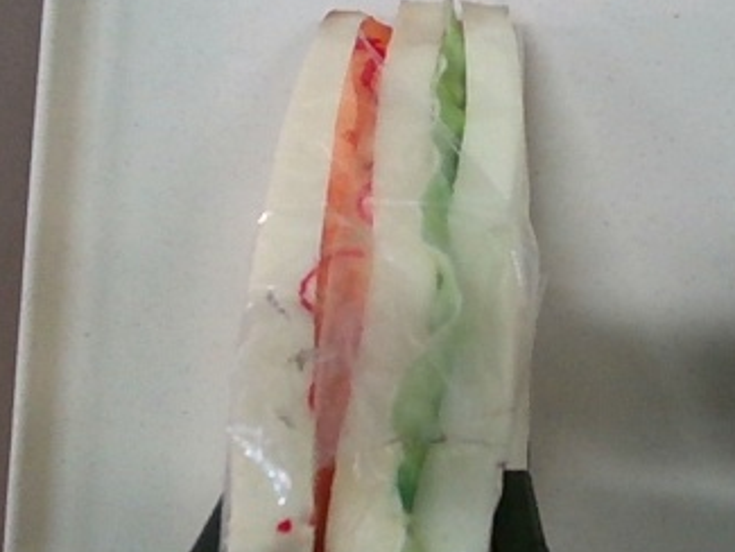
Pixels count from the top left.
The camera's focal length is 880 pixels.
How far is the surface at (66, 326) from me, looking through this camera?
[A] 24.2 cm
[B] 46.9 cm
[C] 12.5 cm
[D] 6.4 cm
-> A
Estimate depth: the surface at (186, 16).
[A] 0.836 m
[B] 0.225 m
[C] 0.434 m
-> B
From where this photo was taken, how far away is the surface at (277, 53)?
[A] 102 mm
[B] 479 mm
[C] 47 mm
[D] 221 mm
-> D
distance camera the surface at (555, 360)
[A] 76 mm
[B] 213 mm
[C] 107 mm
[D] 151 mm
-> B
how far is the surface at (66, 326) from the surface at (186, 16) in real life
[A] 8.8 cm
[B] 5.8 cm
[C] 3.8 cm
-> A
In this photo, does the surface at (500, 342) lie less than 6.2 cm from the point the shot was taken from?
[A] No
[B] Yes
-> A
